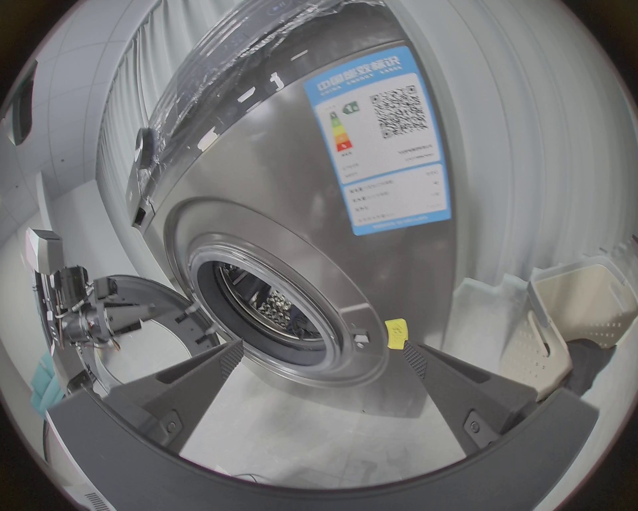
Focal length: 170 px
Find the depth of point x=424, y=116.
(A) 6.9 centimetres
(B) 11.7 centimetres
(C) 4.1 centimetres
(A) 6.9 centimetres
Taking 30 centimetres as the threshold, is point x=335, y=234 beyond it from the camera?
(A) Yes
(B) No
(B) No
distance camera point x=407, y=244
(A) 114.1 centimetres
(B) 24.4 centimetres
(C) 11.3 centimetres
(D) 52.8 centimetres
(C) 11.3 centimetres
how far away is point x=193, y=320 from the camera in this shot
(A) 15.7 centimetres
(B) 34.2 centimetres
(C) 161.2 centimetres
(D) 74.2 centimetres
(B) 34.2 centimetres
